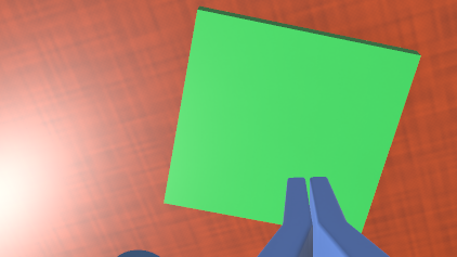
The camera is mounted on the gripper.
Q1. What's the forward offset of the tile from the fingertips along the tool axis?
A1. 4cm

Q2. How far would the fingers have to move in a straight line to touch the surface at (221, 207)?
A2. 5cm

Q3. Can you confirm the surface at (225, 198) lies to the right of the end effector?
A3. no

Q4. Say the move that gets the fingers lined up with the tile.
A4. left 0cm, up 1cm

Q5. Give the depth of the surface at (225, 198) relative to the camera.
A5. 18cm

